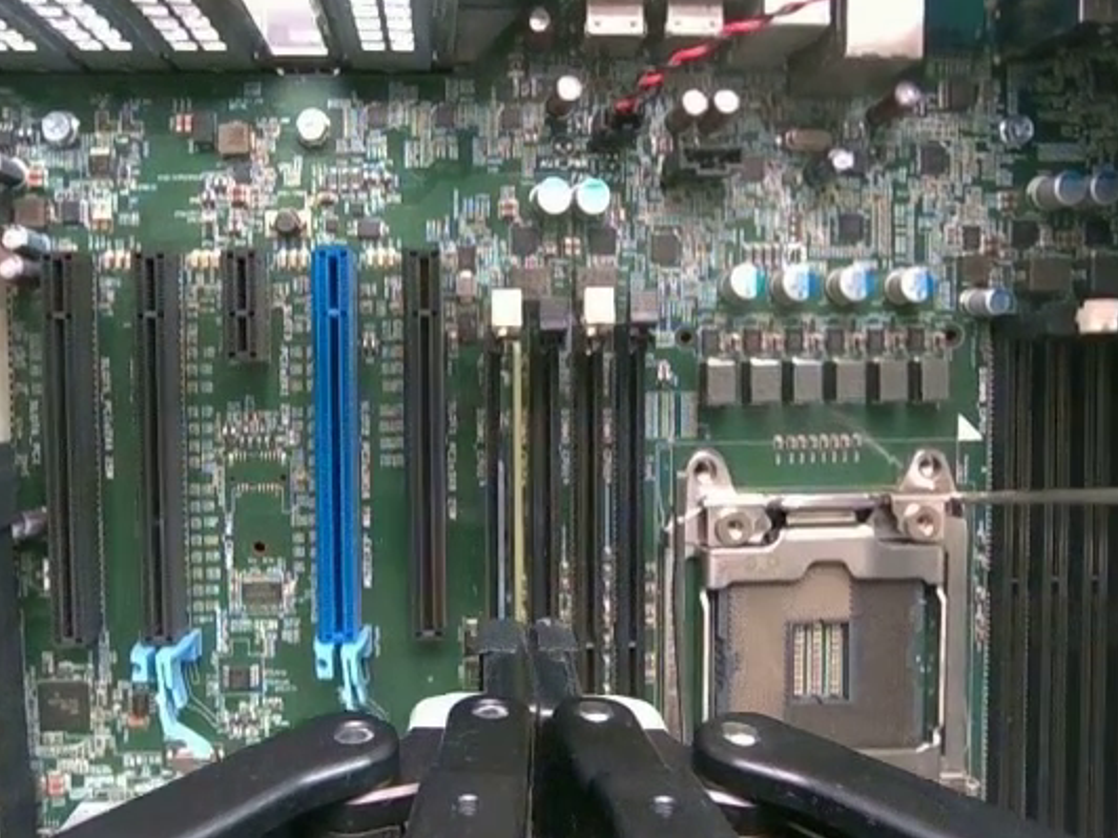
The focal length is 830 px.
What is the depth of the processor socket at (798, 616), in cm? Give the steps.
Physical span ≈ 6.7 cm
Opposite edges: (702, 616), (967, 616)
Apparent span = 967 − 702 = 265 px
Distance from the camera = focal length × physical span / apparent span = 830 × 6.7 / 265 = 21.0 cm
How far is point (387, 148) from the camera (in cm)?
19.5
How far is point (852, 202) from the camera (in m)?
0.20
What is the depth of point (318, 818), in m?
0.09
